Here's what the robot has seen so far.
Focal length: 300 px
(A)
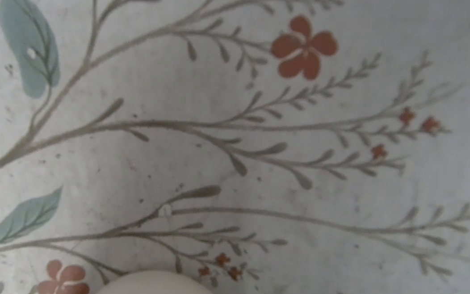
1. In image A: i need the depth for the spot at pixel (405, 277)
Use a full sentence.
The z-distance from the camera to the spot at pixel (405, 277) is 10.3 centimeters.
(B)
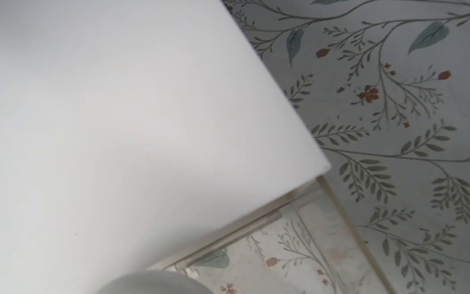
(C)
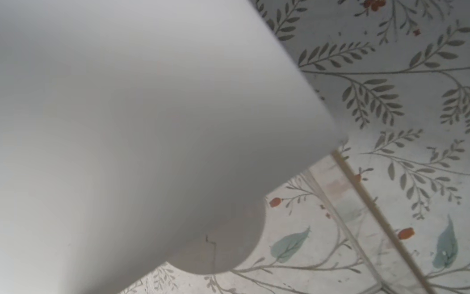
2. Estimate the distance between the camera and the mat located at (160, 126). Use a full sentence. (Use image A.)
The camera's distance to the mat located at (160, 126) comes out to 8.0 centimeters.
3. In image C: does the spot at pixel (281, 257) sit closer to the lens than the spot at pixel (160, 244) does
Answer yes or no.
No
